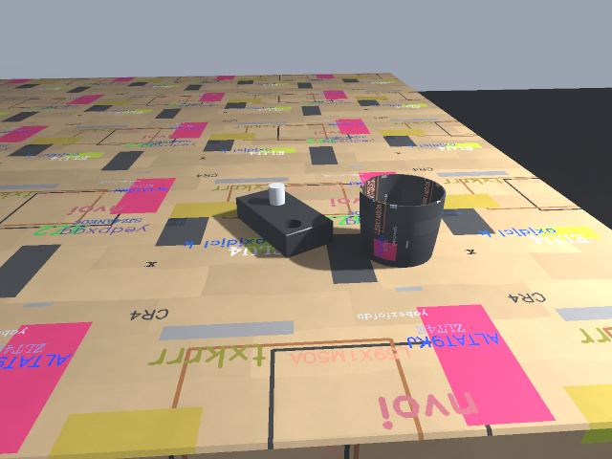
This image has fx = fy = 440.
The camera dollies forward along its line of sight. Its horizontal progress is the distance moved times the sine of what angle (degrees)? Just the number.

62

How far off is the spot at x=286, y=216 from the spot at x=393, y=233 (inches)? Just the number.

3.6

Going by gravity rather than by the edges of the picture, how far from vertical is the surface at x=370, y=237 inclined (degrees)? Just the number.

5

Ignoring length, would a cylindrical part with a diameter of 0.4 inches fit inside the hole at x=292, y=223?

yes

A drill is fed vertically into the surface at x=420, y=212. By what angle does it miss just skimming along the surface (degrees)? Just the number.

1

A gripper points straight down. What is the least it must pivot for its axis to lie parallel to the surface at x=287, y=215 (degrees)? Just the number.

88

